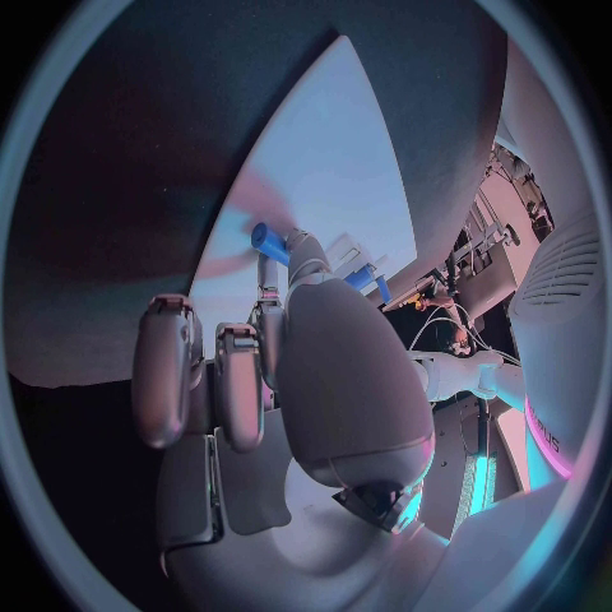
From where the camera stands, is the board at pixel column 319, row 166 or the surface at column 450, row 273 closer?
the board at pixel column 319, row 166
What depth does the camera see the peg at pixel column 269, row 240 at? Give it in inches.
~4.2 in
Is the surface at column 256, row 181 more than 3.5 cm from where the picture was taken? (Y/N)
Y
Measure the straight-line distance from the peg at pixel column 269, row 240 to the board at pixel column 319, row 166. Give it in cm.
~4.7 cm
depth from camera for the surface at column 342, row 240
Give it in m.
~0.158 m
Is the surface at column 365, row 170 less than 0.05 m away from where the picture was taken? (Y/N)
N
